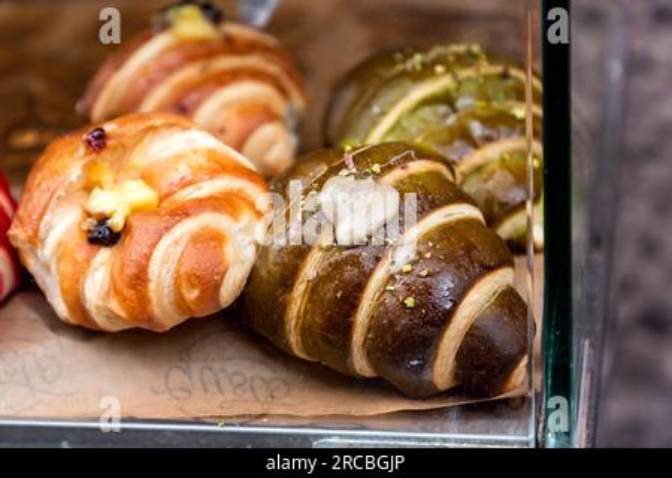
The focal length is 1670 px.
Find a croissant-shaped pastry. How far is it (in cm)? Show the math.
Position in the image: (394, 278)
Opposite edges: (272, 188), (523, 359)
Span in pixels = √((523 - 272)² + (359 - 188)²) = 304 px
Physical span ≈ 12.3 cm
Depth = focal length × physical span / span in pixels = 1670 × 12.3 / 304 = 67.6 cm
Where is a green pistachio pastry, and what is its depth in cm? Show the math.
Position in the image: (451, 123)
Opposite edges: (356, 66), (541, 178)
Span in pixels = √((541 - 356)² + (178 - 66)²) = 216 px
Physical span ≈ 10.2 cm
Depth = focal length × physical span / span in pixels = 1670 × 10.2 / 216 = 78.9 cm
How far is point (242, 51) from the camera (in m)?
0.850
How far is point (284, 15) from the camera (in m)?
1.013
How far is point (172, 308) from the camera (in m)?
0.696
